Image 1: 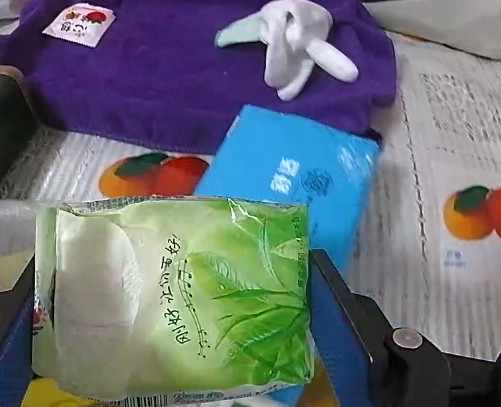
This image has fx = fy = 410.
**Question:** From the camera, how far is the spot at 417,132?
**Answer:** about 31.0 centimetres

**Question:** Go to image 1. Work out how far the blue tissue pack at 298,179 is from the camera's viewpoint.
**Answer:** about 21.0 centimetres

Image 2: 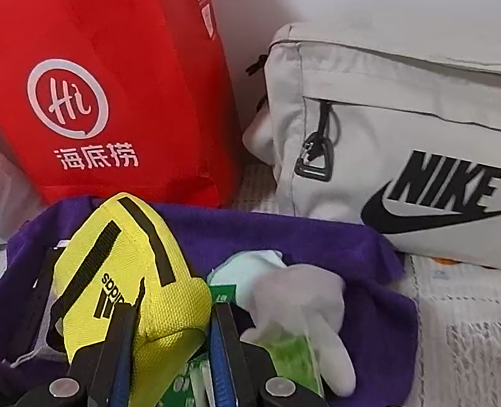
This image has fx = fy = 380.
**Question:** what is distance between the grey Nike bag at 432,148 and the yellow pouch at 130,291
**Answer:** about 23.3 centimetres

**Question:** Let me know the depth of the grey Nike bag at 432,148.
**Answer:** about 26.2 centimetres

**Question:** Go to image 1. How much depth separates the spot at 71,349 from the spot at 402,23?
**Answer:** about 28.6 centimetres

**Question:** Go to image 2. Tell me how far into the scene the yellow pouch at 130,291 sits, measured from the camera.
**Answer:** about 14.0 centimetres

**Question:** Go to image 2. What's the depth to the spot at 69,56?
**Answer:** about 26.8 centimetres

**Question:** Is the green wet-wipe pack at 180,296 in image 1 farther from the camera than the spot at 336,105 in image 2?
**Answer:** nope

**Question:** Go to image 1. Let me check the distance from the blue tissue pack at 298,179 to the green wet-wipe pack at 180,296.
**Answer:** about 12.4 centimetres

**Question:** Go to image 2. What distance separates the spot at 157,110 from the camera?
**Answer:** about 29.8 centimetres

